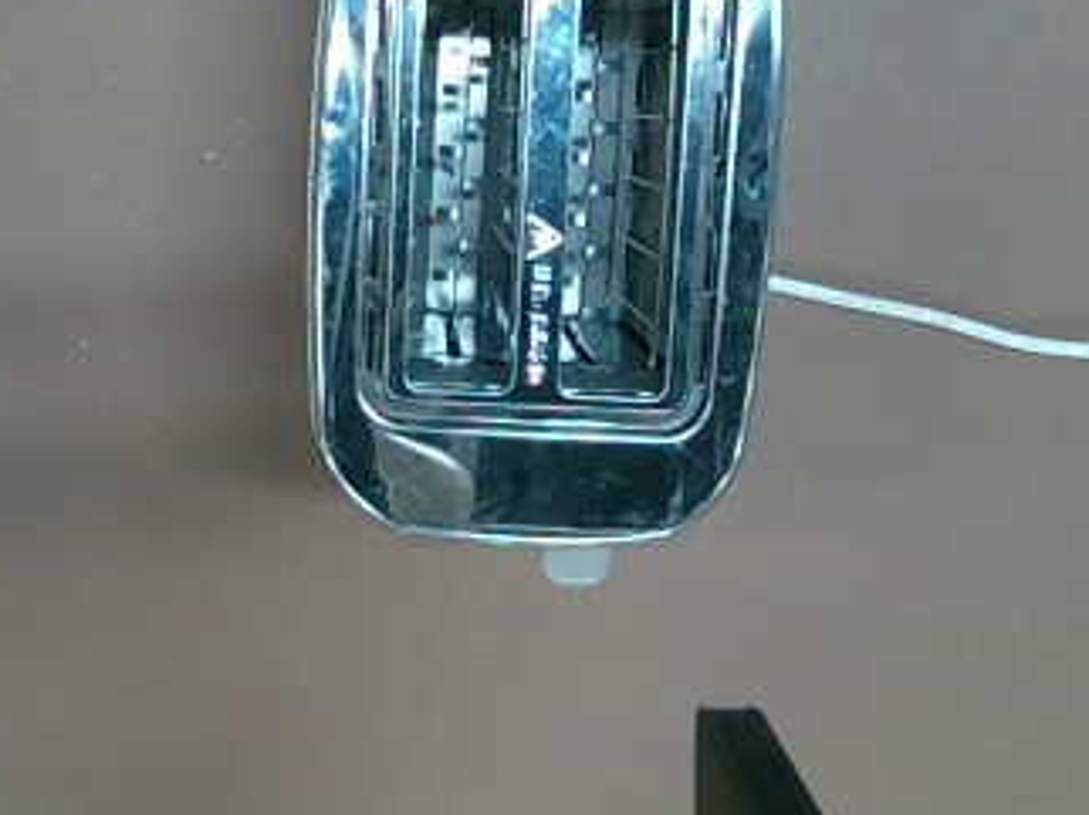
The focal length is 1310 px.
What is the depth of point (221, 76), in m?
0.610
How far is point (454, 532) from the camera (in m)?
0.447
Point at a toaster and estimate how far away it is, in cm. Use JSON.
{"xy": [549, 170], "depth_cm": 42.9}
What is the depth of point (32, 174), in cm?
61.6
